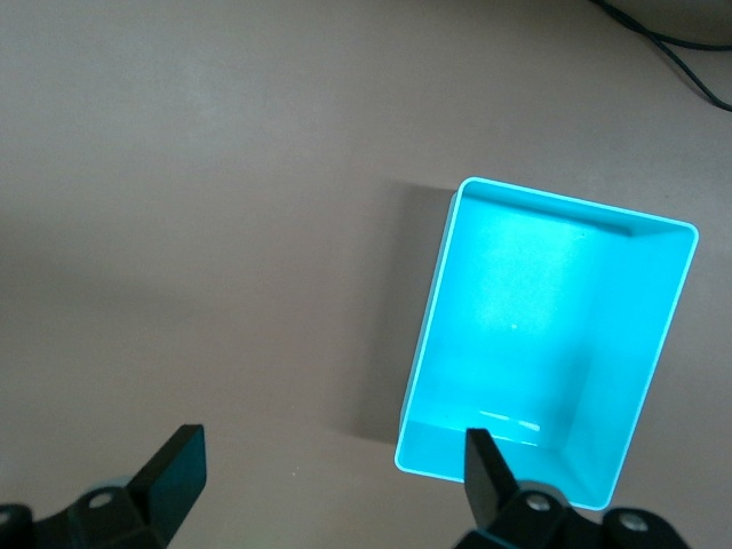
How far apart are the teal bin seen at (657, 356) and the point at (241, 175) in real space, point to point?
19.6 inches
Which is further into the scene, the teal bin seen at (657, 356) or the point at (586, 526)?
The teal bin seen at (657, 356)
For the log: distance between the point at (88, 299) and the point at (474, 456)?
23.2 inches
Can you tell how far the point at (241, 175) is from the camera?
21.1 inches
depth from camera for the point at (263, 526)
24.1 inches
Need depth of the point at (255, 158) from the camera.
21.0 inches
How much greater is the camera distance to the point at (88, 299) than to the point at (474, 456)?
17.1 inches
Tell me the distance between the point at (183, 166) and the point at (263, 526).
19.5 inches
